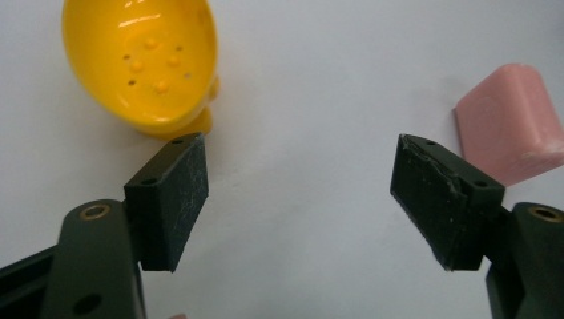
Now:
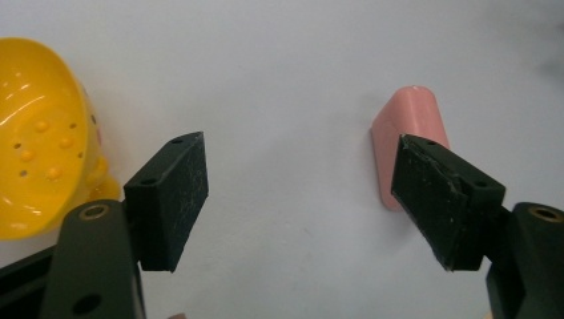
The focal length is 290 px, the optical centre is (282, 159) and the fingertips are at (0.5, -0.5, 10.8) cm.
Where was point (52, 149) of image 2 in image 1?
[160, 65]
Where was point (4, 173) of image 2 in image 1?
[115, 79]
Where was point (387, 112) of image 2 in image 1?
[484, 89]
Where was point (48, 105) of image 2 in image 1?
[158, 25]
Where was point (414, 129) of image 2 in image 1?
[522, 105]
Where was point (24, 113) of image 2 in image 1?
[136, 27]
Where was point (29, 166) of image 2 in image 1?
[138, 77]
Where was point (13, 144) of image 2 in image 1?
[123, 55]
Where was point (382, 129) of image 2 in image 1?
[473, 107]
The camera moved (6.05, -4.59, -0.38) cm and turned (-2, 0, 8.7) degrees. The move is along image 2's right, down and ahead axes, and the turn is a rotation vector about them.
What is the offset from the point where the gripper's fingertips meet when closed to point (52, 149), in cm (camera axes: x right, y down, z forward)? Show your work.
Match in image 1: (160, 65)
Lens distortion: small
With the camera's turn undone = (160, 65) rotated by (2, 0, -8.7) degrees = (145, 74)
Disparity in x = 145 − 52 = 93 px
Pixels from centre = 145 − 282 = -137 px
Depth = (focal length × move right − pixels from centre × move ahead) ÷ disparity = (290 × 6.05 − (-137) × (-0.38)) ÷ 93 = (1754.5 − 52.06) ÷ 93 = 1702.44 ÷ 93 = 18.3 cm
Right of the camera ≈ -14.7 cm
Down from the camera ≈ -0.7 cm
From the fingertips = (right, down, depth) − fingertips = (-14.7, -0.7, 18.3) − (0.5, -0.5, 10.8) = (-15.2, -0.2, 7.5) cm
Between the fingers? no
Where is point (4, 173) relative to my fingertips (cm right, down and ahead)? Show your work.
Match in image 1: (115, 79)
Lens distortion: small
With the camera's turn undone = (115, 79) rotated by (2, 0, -8.7) degrees = (102, 95)
Disparity in x = 102 − 4 = 98 px
Pixels from centre = 102 − 282 = -180 px
Depth = (focal length × move right − pixels from centre × move ahead) ÷ disparity = (290 × 6.05 − (-180) × (-0.38)) ÷ 98 = (1754.5 − 68.4) ÷ 98 = 1686.1 ÷ 98 = 17.2 cm
Right of the camera = (x − centre x) × depth ÷ focal length = (4 − 282) × 17.2 ÷ 290 = -16.5 cm
Down from the camera = (y − centre y) × depth ÷ focal length = (173 − 159) × 17.2 ÷ 290 = 0.8 cm
From the fingertips = (right, down, depth) − fingertips = (-16.5, 0.8, 17.2) − (0.5, -0.5, 10.8) = (-17.0, 1.3, 6.4) cm
Between the fingers? no
